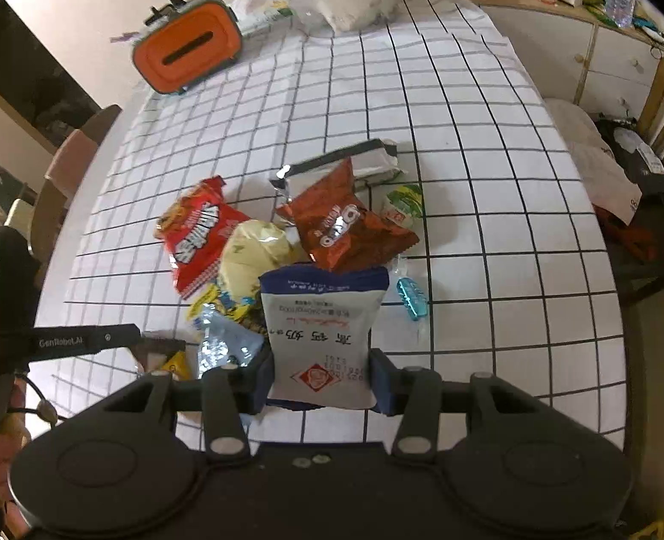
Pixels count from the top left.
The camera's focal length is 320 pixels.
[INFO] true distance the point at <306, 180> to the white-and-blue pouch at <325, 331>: 19 cm.
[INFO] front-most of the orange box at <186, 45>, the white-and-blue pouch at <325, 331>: The white-and-blue pouch.
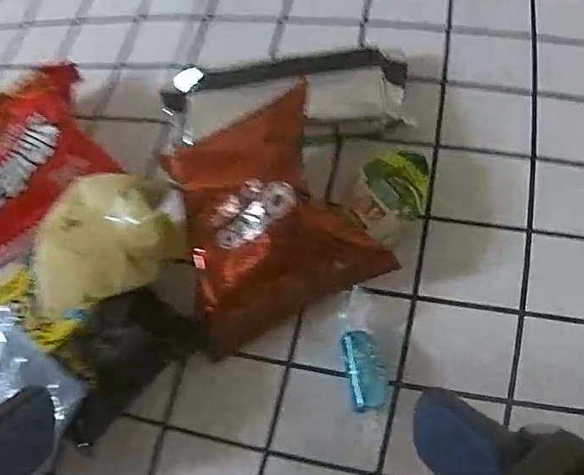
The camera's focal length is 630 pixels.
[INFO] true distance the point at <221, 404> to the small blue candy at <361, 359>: 6 cm.
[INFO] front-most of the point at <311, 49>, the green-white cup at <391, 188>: The green-white cup at <391, 188>.
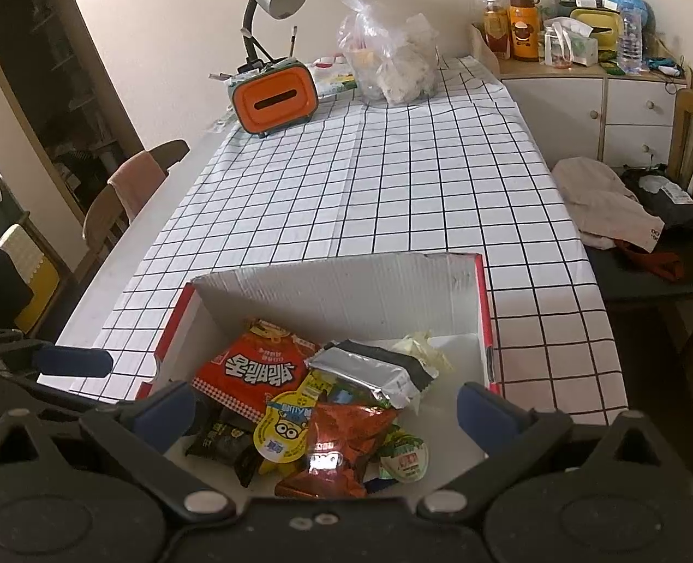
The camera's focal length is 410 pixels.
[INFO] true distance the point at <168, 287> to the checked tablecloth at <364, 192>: 33 cm.
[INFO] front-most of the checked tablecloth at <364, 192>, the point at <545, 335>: The point at <545, 335>.
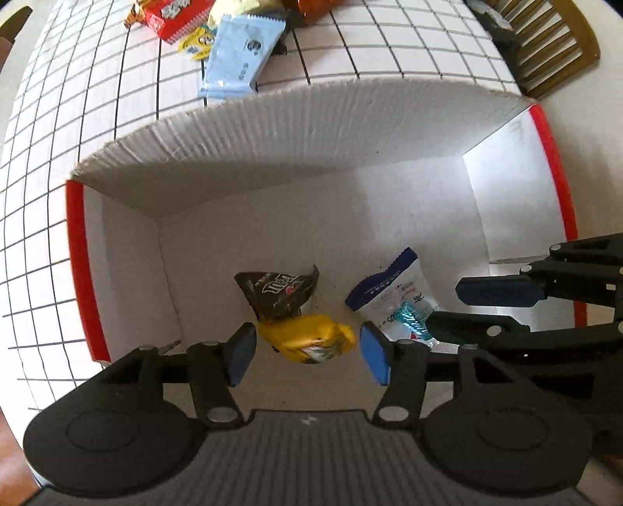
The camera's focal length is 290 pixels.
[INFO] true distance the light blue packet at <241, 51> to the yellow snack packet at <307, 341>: 23 cm.
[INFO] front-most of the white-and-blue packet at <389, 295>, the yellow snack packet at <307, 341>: The yellow snack packet.
